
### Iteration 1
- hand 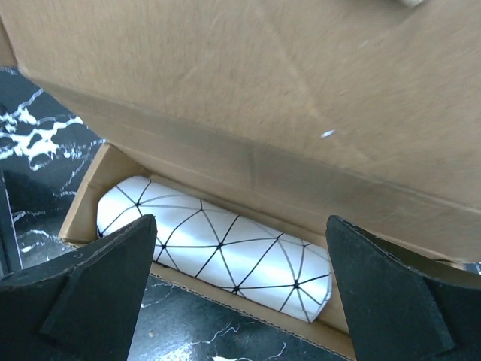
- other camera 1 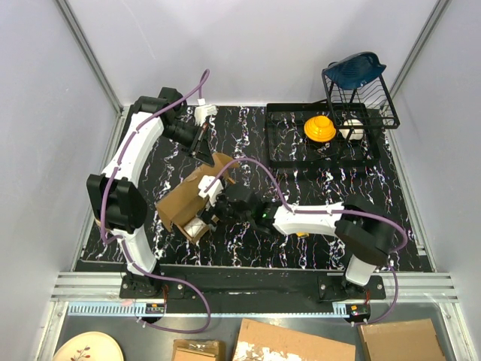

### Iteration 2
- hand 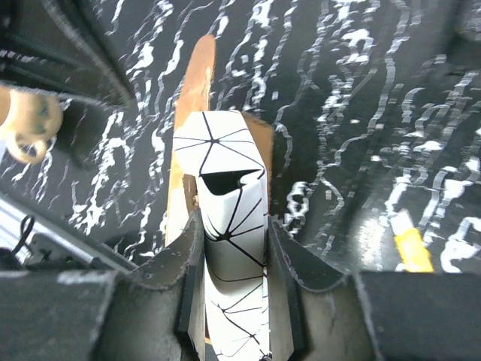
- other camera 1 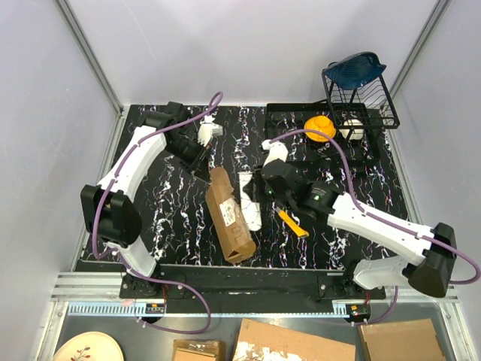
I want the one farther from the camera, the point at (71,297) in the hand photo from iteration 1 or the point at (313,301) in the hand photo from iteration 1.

The point at (313,301) in the hand photo from iteration 1 lies farther out.

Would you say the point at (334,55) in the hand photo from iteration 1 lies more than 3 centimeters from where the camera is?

Yep.

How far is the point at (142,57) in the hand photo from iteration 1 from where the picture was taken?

It's about 9.7 centimeters away.

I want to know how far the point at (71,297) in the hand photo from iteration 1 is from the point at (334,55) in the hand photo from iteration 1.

Roughly 9.4 centimeters.

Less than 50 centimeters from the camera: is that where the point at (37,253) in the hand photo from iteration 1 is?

Yep.

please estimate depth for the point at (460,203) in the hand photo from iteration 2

Around 29.5 centimeters.

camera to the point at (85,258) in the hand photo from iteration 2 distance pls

Roughly 45.7 centimeters.

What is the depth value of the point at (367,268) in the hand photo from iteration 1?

I'd estimate 9.9 centimeters.

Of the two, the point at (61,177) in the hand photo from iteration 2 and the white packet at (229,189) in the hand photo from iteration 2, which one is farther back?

The point at (61,177) in the hand photo from iteration 2.

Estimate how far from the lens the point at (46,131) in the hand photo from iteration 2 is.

46.3 centimeters.

